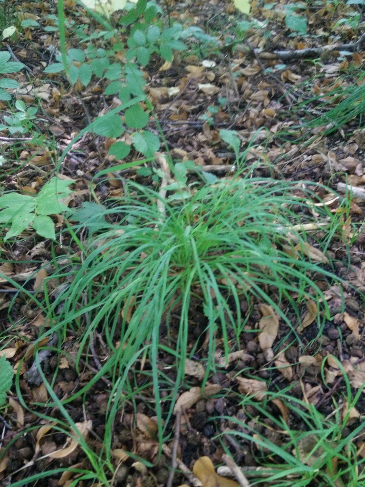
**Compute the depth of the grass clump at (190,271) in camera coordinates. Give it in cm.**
66.3 cm

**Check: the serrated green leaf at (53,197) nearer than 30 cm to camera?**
no

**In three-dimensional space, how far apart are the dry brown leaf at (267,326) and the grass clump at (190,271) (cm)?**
13.5 cm

